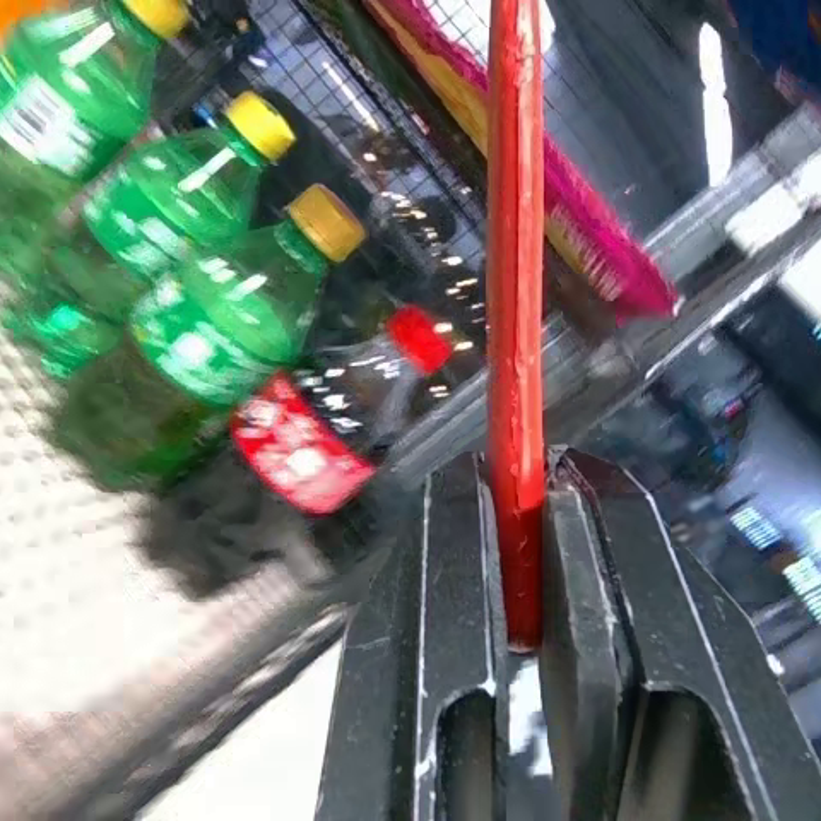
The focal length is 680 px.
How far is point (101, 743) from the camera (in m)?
0.203
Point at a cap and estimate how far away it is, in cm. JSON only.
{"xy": [327, 223], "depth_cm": 26.6}
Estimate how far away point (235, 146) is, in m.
0.286
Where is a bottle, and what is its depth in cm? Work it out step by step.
Pixel: (221, 320)
Edges: (84, 462), (342, 204)
Apparent size = √((342 - 84)² + (462 - 204)²) = 365 px
True size ≈ 14.8 cm
Depth = focal length × true size / apparent size = 680 × 14.8 / 365 = 27.6 cm
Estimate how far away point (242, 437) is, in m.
0.264
